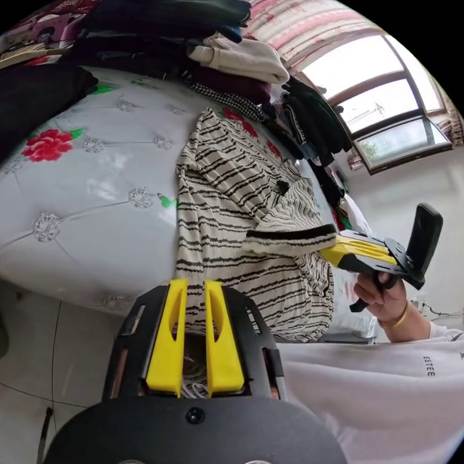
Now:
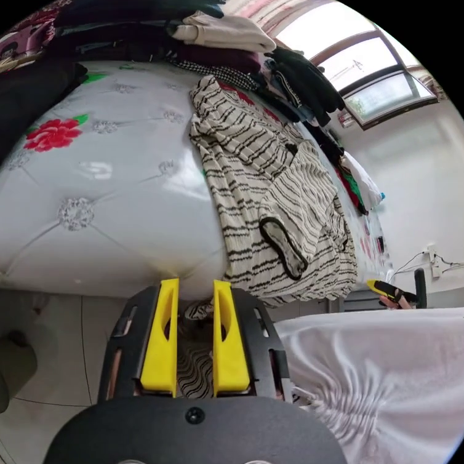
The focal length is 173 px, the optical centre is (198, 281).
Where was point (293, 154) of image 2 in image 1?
[281, 192]
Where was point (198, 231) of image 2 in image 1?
[150, 261]
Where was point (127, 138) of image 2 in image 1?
[110, 160]
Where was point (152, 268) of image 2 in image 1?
[102, 286]
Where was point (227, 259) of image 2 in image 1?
hidden
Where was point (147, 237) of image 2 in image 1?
[100, 259]
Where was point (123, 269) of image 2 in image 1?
[76, 283]
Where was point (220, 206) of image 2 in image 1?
[182, 239]
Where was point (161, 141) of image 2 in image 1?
[141, 167]
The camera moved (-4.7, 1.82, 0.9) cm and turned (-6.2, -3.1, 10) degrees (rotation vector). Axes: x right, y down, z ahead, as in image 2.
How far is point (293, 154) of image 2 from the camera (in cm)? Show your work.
In image 1: (281, 192)
Lens distortion: too large to triangulate
Estimated depth ~ 30.6 cm
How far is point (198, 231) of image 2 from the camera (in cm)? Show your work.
In image 1: (150, 261)
Lens distortion: small
Without the rotation = (150, 261) rotated by (6.2, 3.1, -10) degrees = (155, 250)
Disparity in x = 155 - 198 = -43 px
Pixels from centre = 155 - 198 = -43 px
Depth = (focal length * move right - pixels from centre * move ahead) / disparity = (173 * (-4.7) - (-43) * 0.9) / (-43) = (-813.1 - (-38.7)) / (-43) = -774.4 / (-43) = 18.0 cm
